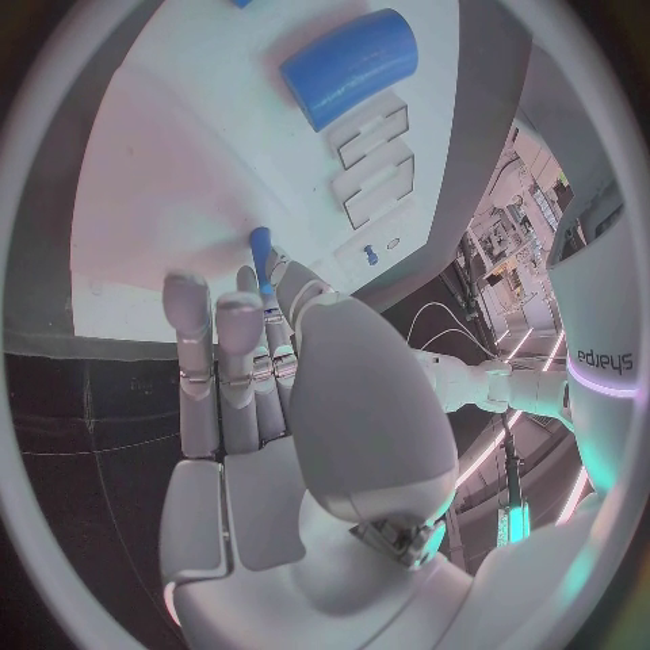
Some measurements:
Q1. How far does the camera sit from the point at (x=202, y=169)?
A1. 3.1in

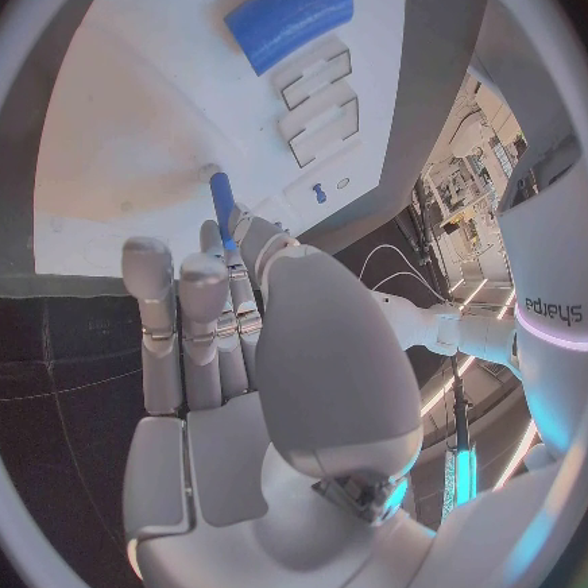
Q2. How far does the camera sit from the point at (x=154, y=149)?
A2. 3.4in

